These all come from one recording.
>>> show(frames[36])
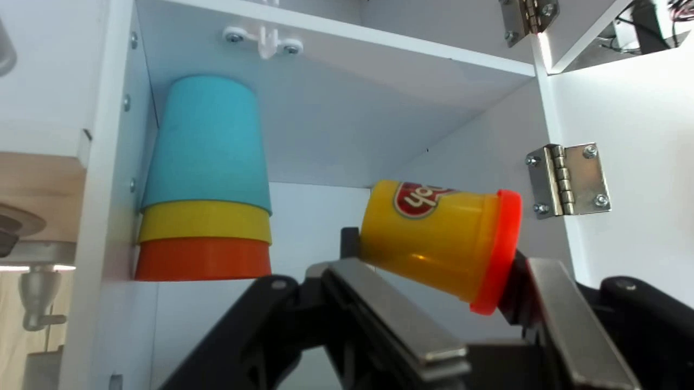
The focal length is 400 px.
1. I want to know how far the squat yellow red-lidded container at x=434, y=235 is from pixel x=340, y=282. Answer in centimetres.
roughly 4.7 centimetres
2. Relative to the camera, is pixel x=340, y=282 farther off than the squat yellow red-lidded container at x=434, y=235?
no
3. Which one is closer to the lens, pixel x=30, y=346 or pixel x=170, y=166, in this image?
pixel x=170, y=166
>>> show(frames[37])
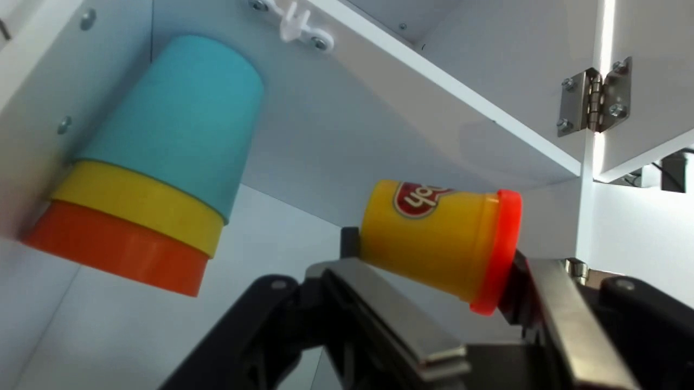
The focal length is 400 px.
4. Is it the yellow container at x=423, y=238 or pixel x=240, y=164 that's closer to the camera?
the yellow container at x=423, y=238
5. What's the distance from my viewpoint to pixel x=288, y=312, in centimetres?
roughly 10.6 centimetres
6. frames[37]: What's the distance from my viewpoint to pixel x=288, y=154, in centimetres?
roughly 30.7 centimetres
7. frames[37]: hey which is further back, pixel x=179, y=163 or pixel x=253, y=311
pixel x=179, y=163
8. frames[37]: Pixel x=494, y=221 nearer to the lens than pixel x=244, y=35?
yes
